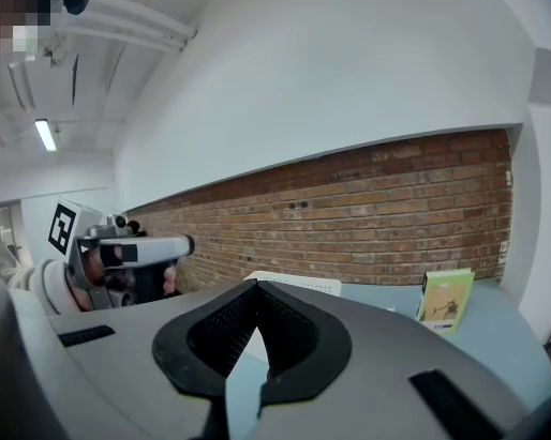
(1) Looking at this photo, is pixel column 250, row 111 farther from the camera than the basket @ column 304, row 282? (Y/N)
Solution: Y
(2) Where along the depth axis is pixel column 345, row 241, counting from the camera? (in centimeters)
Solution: I'd say 79.6cm.
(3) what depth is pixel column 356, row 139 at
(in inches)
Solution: Pixel column 356, row 139 sits about 21.5in away.
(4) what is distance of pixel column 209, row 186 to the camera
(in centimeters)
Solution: Around 120.3cm.
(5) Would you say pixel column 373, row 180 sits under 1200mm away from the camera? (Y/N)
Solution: Y
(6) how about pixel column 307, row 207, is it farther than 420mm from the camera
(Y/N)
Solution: Y
